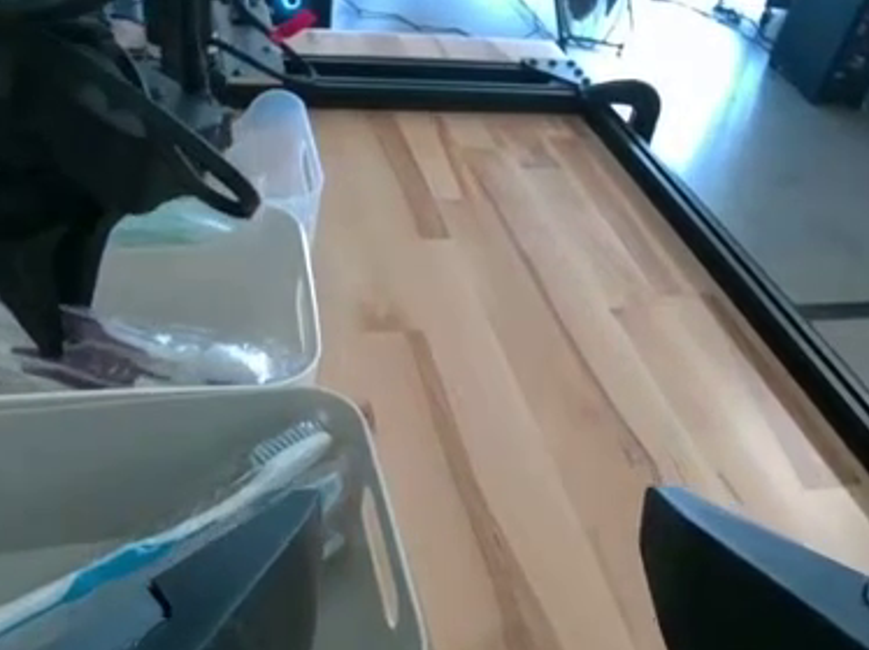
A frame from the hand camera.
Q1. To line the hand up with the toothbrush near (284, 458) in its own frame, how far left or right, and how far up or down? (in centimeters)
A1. left 6.5 / down 6.6

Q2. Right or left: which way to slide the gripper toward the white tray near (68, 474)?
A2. left

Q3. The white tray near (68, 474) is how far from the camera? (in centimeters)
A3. 30.0

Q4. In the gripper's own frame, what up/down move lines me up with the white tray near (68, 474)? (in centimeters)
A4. down 7.8

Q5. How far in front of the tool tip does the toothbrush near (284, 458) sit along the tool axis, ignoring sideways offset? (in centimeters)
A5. 16.4

